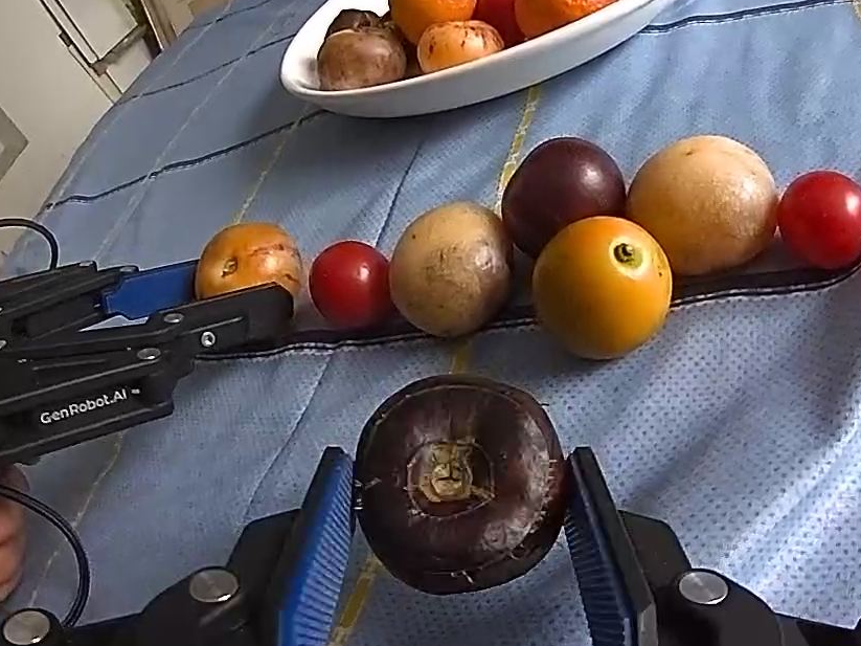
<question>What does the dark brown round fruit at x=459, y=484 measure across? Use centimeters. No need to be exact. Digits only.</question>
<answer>4</answer>
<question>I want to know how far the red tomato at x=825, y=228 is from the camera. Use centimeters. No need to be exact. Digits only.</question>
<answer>15</answer>
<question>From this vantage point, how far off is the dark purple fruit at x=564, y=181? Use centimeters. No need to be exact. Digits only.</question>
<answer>18</answer>
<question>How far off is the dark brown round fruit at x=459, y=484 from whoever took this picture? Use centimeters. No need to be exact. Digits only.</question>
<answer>11</answer>
